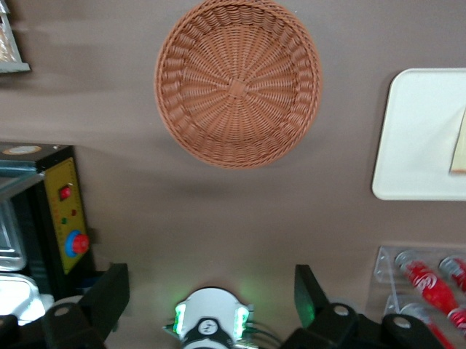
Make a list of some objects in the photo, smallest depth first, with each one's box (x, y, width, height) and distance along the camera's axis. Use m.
round wicker basket: [154, 0, 168, 169], 0.528 m
white plastic tray: [372, 68, 94, 133], 0.545 m
black and yellow machine: [0, 142, 130, 206], 0.558 m
red Coca-Cola bottle: [395, 250, 71, 86], 0.586 m
clear plastic bin: [366, 246, 100, 102], 0.710 m

